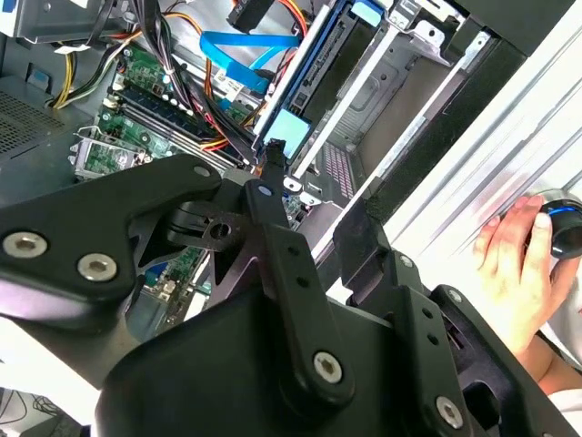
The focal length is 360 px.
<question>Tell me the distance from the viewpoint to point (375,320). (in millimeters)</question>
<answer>90 mm.</answer>
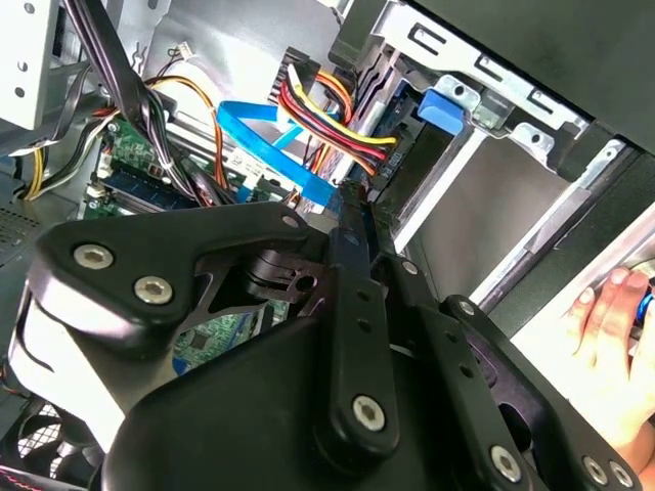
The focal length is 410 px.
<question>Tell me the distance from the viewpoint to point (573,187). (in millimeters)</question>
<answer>152 mm.</answer>
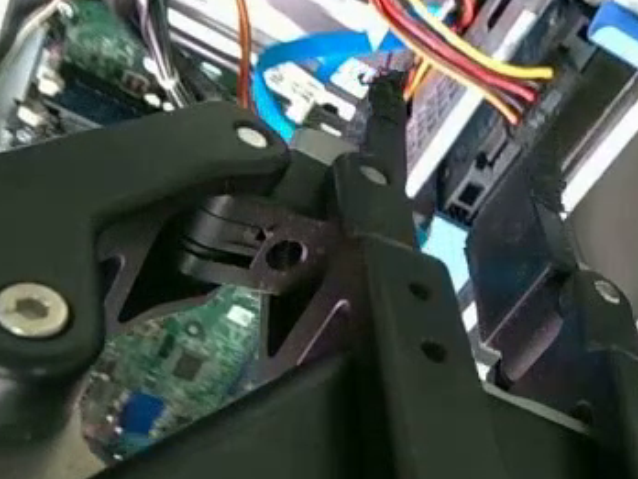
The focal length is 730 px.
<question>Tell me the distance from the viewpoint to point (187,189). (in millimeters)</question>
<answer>95 mm.</answer>
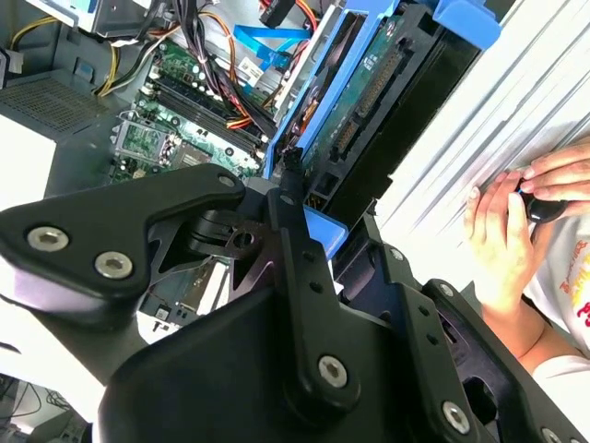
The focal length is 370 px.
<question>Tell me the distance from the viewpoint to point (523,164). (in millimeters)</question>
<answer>469 mm.</answer>
